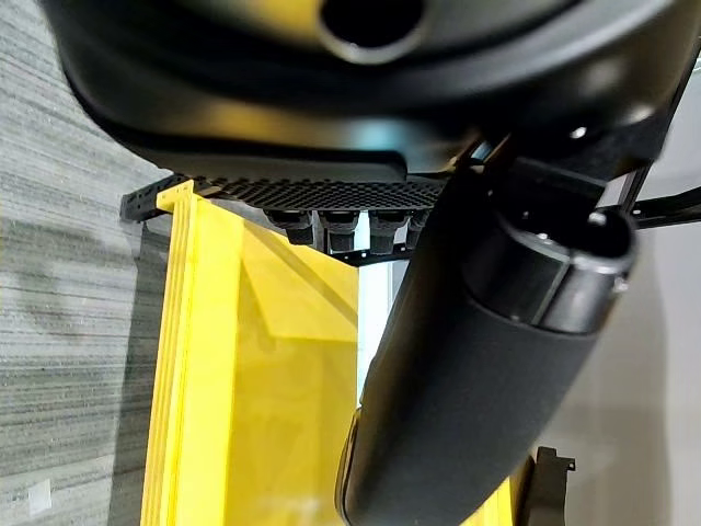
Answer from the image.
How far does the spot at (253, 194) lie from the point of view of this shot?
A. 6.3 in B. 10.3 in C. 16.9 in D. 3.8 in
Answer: D
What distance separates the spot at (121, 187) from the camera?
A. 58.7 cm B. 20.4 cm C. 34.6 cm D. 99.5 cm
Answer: A
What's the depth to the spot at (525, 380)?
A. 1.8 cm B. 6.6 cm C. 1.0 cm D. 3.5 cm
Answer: B
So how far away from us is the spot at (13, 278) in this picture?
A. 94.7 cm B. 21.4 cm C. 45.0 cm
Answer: C
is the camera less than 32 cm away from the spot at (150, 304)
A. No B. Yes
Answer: A
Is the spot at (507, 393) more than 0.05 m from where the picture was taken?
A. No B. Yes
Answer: B
